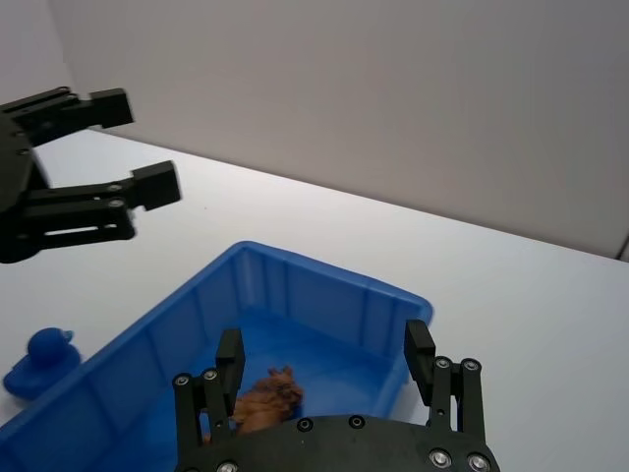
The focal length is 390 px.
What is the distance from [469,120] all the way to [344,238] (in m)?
0.207

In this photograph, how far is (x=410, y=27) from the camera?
0.444 meters

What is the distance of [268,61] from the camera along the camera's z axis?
1.817ft

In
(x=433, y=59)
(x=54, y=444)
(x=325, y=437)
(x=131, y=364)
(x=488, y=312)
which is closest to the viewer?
(x=325, y=437)

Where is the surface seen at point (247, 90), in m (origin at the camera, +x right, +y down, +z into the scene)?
(-0.102, -0.225, 0.597)

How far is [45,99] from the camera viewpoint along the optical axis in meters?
0.198

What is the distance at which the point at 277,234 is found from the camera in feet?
1.619

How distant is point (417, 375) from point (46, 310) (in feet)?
1.254

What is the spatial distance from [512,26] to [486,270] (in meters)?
0.260

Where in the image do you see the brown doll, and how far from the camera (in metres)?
(267, 396), 0.259 metres

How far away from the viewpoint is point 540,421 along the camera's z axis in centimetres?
28.6

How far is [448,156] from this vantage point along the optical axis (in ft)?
1.629

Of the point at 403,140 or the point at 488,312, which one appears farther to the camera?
the point at 403,140

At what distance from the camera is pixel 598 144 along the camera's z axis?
1.345 ft

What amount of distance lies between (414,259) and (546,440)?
0.722 ft

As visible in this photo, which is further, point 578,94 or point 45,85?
point 45,85

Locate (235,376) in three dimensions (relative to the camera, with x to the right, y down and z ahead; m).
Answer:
(-0.031, 0.056, 0.156)

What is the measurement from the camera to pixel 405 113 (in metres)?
0.497
